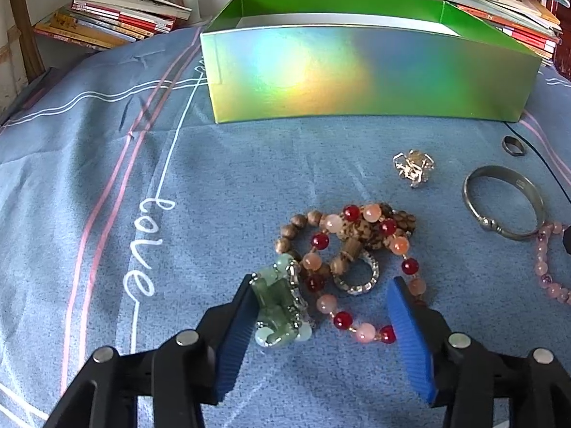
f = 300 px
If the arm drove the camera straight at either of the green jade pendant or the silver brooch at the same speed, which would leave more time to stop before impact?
the silver brooch
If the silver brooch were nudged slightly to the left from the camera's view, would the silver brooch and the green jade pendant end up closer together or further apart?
closer together
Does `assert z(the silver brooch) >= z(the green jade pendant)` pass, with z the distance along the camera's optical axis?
yes
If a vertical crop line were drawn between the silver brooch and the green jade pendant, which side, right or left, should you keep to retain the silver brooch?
right
